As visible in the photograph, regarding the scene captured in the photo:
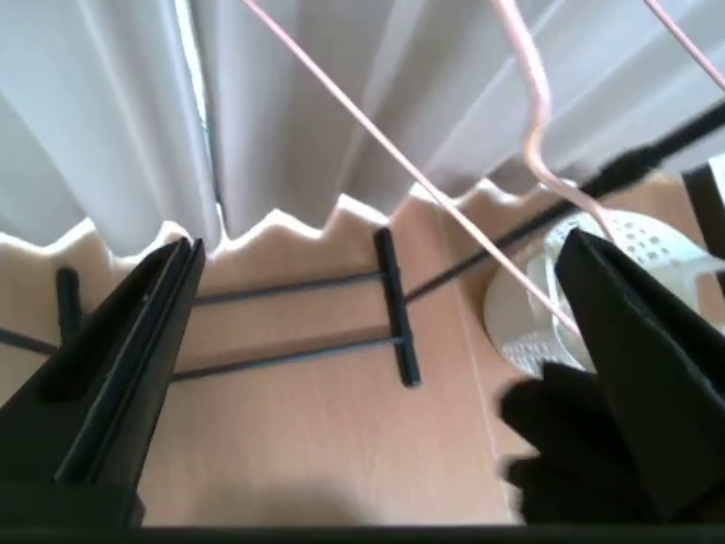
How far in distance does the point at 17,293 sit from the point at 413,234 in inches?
37.45

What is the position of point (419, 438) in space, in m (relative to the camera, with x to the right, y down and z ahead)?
(0.134, 0.401, 1.196)

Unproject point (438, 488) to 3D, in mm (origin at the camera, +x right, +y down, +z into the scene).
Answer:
(179, 513, 1177)

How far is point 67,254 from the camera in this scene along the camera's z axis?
1110 millimetres

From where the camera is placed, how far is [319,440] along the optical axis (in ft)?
3.749

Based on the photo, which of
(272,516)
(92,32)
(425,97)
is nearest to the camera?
(92,32)

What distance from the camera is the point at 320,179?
1.028 metres

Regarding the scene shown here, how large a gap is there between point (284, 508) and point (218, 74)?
91.1cm

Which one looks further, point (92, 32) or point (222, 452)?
point (222, 452)

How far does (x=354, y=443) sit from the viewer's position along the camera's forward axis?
1158mm

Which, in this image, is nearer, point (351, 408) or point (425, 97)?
point (425, 97)

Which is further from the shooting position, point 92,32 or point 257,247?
point 257,247

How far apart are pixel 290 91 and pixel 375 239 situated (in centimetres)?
59.2

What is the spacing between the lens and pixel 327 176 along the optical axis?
1008 millimetres

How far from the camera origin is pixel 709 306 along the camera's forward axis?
4.845 ft

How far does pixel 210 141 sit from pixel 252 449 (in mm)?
700

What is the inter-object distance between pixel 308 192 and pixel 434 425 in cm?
63.3

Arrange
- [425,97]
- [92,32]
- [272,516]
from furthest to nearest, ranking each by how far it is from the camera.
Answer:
[272,516], [425,97], [92,32]

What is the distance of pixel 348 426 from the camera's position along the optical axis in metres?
1.165

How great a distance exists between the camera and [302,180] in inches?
41.46

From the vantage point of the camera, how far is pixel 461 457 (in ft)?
3.963

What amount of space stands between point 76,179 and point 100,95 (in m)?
0.178

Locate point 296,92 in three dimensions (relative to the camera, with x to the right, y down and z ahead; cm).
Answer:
(-10.3, -27.8, 76.2)
